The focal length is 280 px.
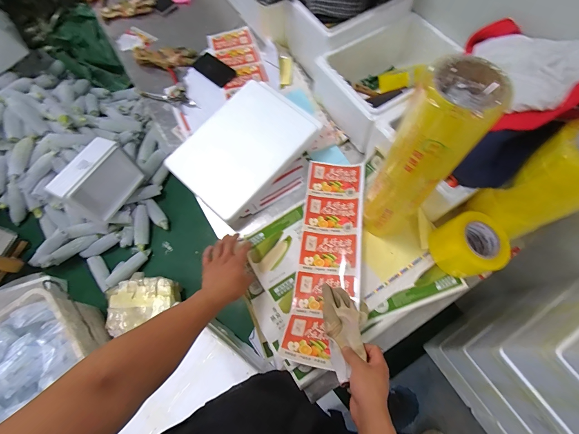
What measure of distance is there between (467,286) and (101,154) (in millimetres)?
1473

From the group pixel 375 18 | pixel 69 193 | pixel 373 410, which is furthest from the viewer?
pixel 69 193

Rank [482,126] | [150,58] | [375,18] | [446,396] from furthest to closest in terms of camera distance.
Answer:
1. [446,396]
2. [150,58]
3. [375,18]
4. [482,126]

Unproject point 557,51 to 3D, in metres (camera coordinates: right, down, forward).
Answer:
(0.507, -0.315, 0.540)

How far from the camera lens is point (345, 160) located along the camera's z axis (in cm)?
82.0

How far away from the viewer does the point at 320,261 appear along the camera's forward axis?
2.208 feet

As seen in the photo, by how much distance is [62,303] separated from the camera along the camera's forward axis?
1112 mm

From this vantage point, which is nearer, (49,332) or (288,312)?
(288,312)

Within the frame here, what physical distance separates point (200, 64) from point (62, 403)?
963 mm

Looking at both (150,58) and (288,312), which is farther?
(150,58)

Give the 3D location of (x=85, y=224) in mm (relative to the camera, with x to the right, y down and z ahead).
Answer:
(-1029, 40, 1436)

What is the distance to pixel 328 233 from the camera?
27.41 inches

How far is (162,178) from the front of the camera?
5.227ft

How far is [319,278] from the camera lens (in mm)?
657

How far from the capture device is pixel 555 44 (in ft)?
1.801

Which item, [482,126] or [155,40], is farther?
[155,40]

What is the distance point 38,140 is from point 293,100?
136.5cm

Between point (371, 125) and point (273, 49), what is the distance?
0.476 metres

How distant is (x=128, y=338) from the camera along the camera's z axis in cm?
37.2

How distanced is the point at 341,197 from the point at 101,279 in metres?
1.283

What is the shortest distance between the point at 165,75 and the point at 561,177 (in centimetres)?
109.9

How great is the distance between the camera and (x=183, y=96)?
90.6 centimetres

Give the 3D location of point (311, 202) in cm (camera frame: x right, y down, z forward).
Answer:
(5.7, -3.8, 72.6)
